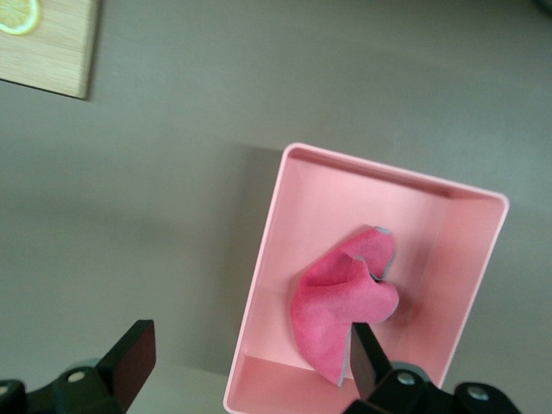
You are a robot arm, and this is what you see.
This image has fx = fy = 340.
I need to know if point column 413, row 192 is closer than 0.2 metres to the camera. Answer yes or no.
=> No
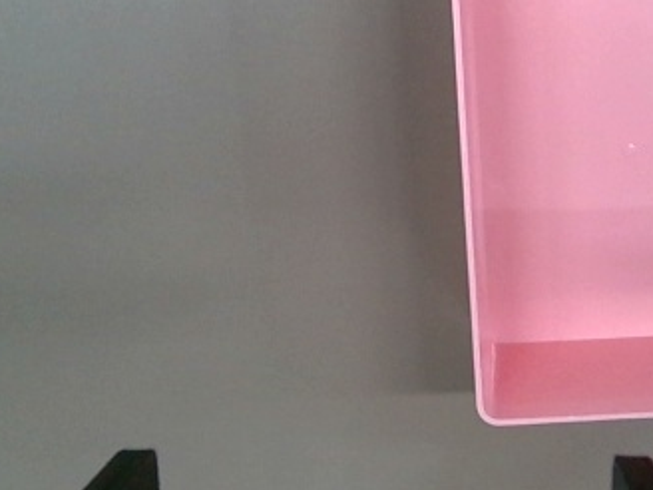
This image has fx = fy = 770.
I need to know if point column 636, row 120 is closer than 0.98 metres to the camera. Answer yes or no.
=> Yes
